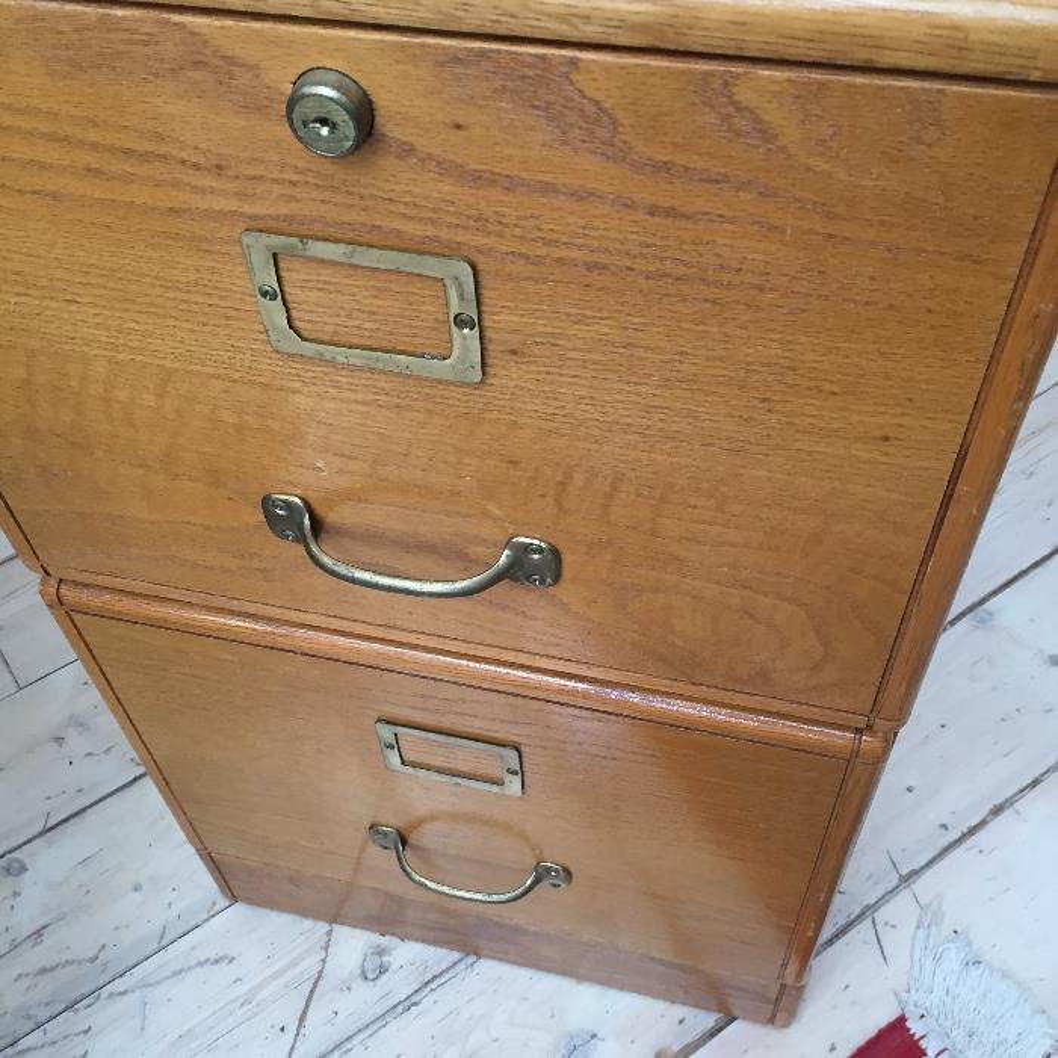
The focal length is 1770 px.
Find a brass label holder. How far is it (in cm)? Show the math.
Pixel: (372, 259)
Edge pixels: (248, 268), (478, 337)
Size in the image = sqrt((478 - 248)^2 + (337 - 268)^2) = 240 px
True size: about 9.0 cm
Distance from the camera = focal length * true size / size in the image = 1770 * 9.0 / 240 = 66.4 cm
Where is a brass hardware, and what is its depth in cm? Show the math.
Pixel: (507, 566)
Edge pixels: (268, 526), (555, 581)
Size in the image = sqrt((555 - 268)^2 + (581 - 526)^2) = 292 px
True size: about 12.4 cm
Distance from the camera = focal length * true size / size in the image = 1770 * 12.4 / 292 = 75.2 cm
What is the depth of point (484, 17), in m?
0.576
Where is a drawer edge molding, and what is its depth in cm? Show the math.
Pixel: (464, 668)
Edge pixels: (41, 590), (887, 747)
Size in the image = sqrt((887 - 41)^2 + (747 - 590)^2) = 860 px
True size: about 39.9 cm
Distance from the camera = focal length * true size / size in the image = 1770 * 39.9 / 860 = 82.1 cm
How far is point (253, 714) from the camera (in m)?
0.897
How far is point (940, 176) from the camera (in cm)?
58.7
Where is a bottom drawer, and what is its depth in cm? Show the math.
Pixel: (487, 815)
Edge pixels: (106, 676), (801, 900)
Size in the image = sqrt((801 - 106)^2 + (900 - 676)^2) = 730 px
True size: about 37.8 cm
Distance from the camera = focal length * true size / size in the image = 1770 * 37.8 / 730 = 91.7 cm
